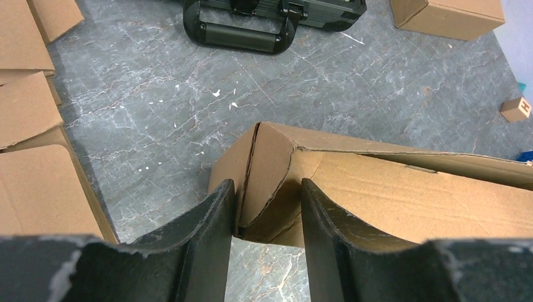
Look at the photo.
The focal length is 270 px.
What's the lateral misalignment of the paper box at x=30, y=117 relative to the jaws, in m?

Measured left/right from the fingertips, the paper box at x=30, y=117 sits 0.213 meters to the left.

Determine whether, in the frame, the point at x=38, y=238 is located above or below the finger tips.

In the frame, the point at x=38, y=238 is below the finger tips.

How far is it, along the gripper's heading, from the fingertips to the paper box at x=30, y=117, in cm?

Along where the gripper points, the separation between its tips and the paper box at x=30, y=117 is 9.8 centimeters.

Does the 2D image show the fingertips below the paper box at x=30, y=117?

Yes.

